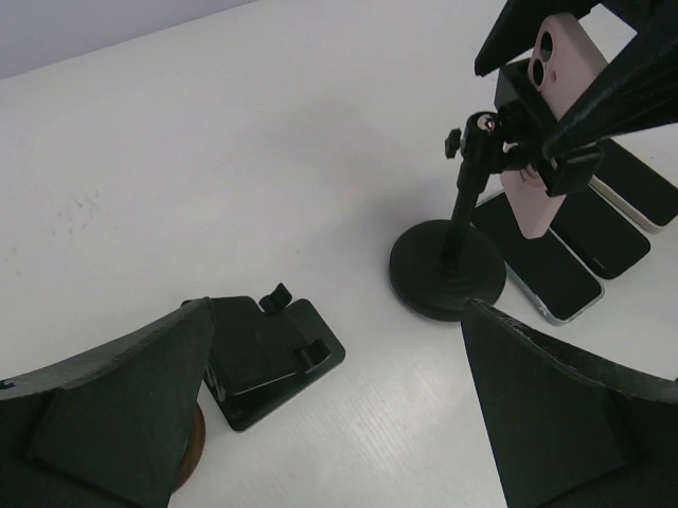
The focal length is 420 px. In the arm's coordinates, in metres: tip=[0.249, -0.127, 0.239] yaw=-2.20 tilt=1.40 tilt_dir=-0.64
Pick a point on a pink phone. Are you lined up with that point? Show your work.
Pink phone: at (568, 72)
Going straight down, the gripper lands at: (316, 414)
Gap right in the image ≈ 0.127 m
Gap up in the image ≈ 0.145 m
Image right, in the arm's axes = (cos(yaw), sin(yaw)) = (cos(-2.20), sin(-2.20)) = (-0.589, -0.808)
Image up, in the arm's axes = (-sin(yaw), cos(yaw)) = (0.808, -0.589)
Move = gap right × image right + gap up × image up = 0.127 × (-0.589, -0.808) + 0.145 × (0.808, -0.589) = (0.042, -0.188) m
New position = tip + move = (0.249, -0.127) + (0.042, -0.188) = (0.291, -0.315) m
Distance to move = √(0.042² + (-0.188)²) = 0.193 m
Lined up (within 0.02 m)? 0.193 ≥ 0.02, so no
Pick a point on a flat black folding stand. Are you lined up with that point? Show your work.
Flat black folding stand: at (270, 355)
Going straight down, the gripper lands at: (316, 414)
Gap right in the image ≈ -0.034 m
Gap up in the image ≈ 0.022 m
Image right, in the arm's axes = (cos(yaw), sin(yaw)) = (cos(-2.20), sin(-2.20)) = (-0.589, -0.808)
Image up, in the arm's axes = (-sin(yaw), cos(yaw)) = (0.808, -0.589)
Move = gap right × image right + gap up × image up = -0.034 × (-0.589, -0.808) + 0.022 × (0.808, -0.589) = (0.038, 0.015) m
New position = tip + move = (0.249, -0.127) + (0.038, 0.015) = (0.287, -0.112) m
Distance to move = √(0.038² + 0.015²) = 0.041 m
Lined up (within 0.02 m)? 0.041 ≥ 0.02, so no
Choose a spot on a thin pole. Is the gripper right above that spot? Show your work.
Thin pole: at (466, 195)
Going straight down, the gripper lands at: (316, 414)
Gap right in the image ≈ 0.105 m
Gap up in the image ≈ 0.140 m
Image right, in the arm's axes = (cos(yaw), sin(yaw)) = (cos(-2.20), sin(-2.20)) = (-0.589, -0.808)
Image up, in the arm's axes = (-sin(yaw), cos(yaw)) = (0.808, -0.589)
Move = gap right × image right + gap up × image up = 0.105 × (-0.589, -0.808) + 0.140 × (0.808, -0.589) = (0.051, -0.167) m
New position = tip + move = (0.249, -0.127) + (0.051, -0.167) = (0.300, -0.294) m
Distance to move = √(0.051² + (-0.167)²) = 0.175 m
Lined up (within 0.02 m)? 0.175 ≥ 0.02, so no
